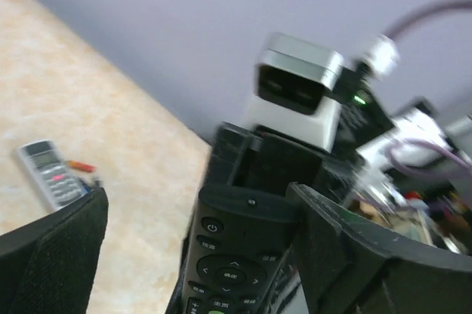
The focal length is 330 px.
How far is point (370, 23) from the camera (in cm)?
63.6
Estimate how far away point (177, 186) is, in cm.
66.2
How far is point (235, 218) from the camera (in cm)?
12.0
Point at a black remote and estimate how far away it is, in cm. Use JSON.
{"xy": [245, 220], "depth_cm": 12.0}
